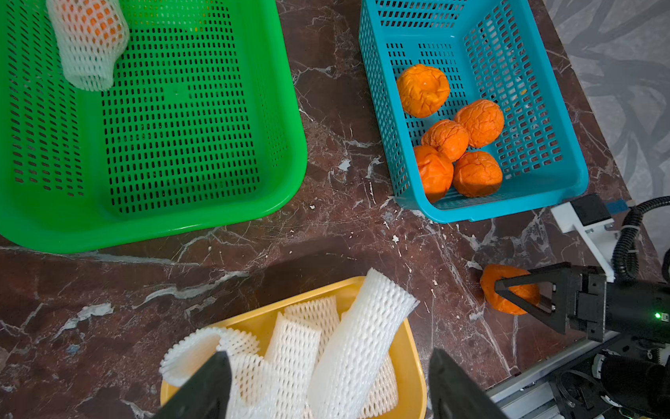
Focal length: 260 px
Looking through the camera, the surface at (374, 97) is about 15.8 inches away.
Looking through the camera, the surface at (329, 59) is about 16.7 inches away.
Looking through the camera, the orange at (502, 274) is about 14.5 inches away.
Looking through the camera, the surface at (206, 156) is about 13.2 inches away.
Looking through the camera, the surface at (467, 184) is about 15.0 inches away.
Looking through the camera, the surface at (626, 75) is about 22.2 inches away.
